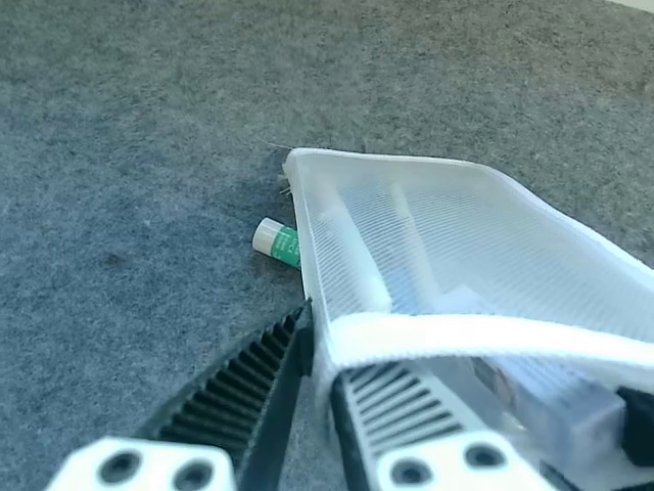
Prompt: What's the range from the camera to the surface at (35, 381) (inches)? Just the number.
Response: 9.4

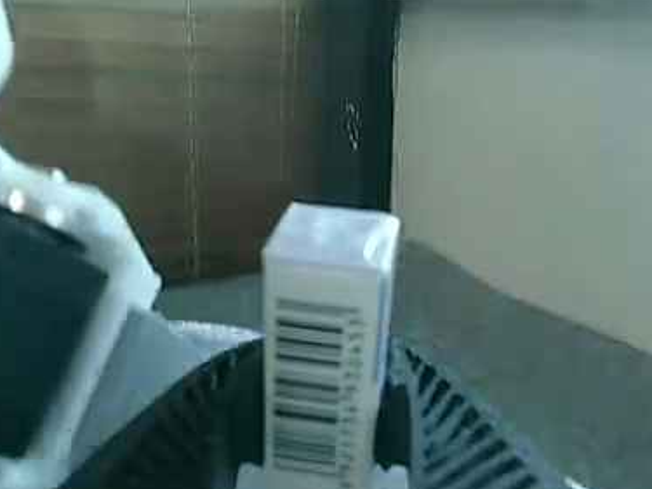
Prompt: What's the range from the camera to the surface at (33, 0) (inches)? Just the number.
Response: 25.6

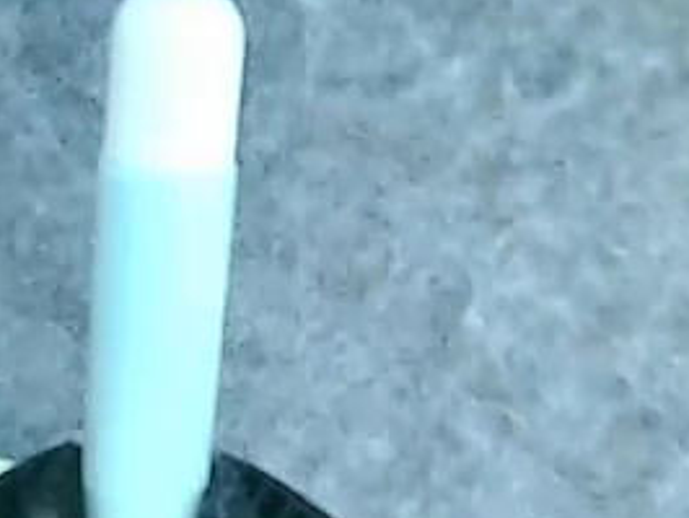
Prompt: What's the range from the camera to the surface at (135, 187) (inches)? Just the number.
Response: 4.3

